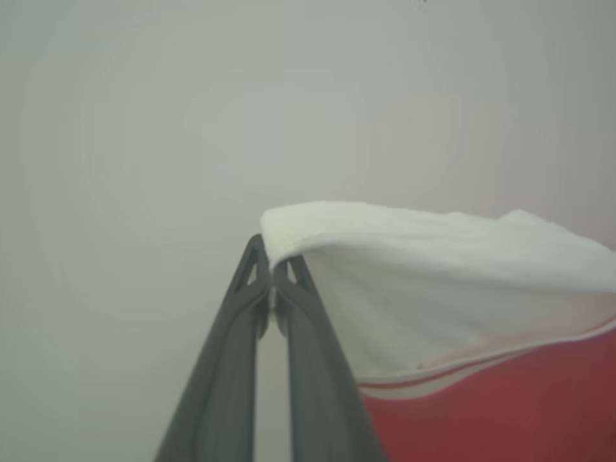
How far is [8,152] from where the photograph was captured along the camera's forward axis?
0.875 feet

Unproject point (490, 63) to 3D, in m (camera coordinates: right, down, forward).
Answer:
(0.178, -0.164, 0.311)

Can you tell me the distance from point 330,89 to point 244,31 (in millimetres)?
95

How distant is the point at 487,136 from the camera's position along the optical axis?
1.039 feet

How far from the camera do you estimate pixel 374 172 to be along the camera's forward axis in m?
0.306

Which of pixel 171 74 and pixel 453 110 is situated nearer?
pixel 171 74

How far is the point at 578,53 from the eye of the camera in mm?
318

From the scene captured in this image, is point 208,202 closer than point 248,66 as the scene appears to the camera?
No

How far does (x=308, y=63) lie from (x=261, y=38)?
49 millimetres

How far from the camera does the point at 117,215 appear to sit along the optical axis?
0.304 m

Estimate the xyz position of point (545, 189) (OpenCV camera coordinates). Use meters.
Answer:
(0.223, -0.039, 0.307)

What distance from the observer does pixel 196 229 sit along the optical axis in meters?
0.326

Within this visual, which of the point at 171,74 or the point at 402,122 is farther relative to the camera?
the point at 402,122

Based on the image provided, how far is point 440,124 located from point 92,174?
1.137ft

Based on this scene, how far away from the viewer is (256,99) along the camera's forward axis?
295 millimetres

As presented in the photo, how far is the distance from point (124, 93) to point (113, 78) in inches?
0.61

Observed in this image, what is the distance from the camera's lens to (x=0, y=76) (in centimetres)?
25.0

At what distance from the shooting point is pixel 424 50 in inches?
11.99

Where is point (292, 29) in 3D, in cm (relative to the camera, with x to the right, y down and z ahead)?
(-1.4, -18.9, 28.5)

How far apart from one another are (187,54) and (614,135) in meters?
0.434

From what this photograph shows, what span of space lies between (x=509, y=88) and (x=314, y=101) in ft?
0.632
